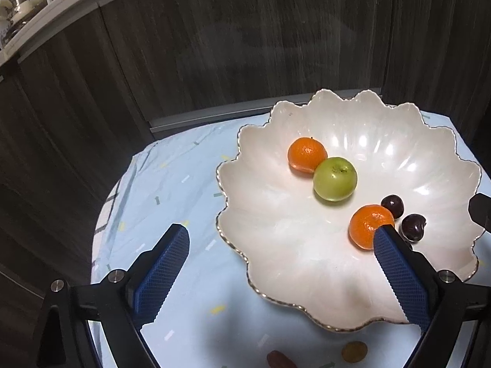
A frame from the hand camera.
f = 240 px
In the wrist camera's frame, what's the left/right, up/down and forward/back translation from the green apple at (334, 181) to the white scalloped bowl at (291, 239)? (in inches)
Left 1.8 in, down 2.5 in and forward 0.0 in.
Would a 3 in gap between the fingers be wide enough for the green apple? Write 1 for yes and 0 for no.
1
